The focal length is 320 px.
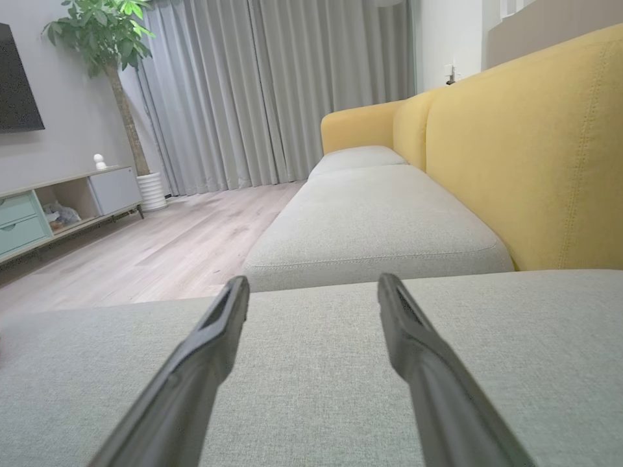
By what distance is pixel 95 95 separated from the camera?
302.0 centimetres

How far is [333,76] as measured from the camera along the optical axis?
3.429 meters

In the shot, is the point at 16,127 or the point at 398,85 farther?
the point at 398,85

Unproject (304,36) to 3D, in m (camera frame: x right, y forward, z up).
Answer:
(-0.076, 3.349, 1.972)

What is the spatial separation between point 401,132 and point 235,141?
86.22 inches

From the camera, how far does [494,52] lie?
4.843 feet

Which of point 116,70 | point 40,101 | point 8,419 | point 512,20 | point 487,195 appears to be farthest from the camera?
point 116,70

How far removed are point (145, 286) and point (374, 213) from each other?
1213 mm

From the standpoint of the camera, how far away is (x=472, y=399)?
0.203 ft

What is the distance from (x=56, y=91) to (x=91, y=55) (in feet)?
1.576

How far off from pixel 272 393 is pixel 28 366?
1.028 feet

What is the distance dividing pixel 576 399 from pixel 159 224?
9.286 feet

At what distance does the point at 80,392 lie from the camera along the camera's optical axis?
0.950 ft

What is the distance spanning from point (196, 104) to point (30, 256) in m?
2.262

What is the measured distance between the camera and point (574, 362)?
0.820ft

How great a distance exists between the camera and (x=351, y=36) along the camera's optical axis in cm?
330.5

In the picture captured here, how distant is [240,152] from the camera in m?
3.775

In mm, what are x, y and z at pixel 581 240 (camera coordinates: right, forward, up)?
(432, 505, -12)

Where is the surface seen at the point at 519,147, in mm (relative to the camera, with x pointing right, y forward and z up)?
(397, 621, 164)

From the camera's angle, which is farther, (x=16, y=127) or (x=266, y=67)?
(x=266, y=67)

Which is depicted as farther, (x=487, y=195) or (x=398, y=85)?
(x=398, y=85)

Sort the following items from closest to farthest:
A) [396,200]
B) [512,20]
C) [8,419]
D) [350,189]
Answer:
1. [8,419]
2. [396,200]
3. [350,189]
4. [512,20]

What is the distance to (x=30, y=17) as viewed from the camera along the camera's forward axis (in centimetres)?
244.8
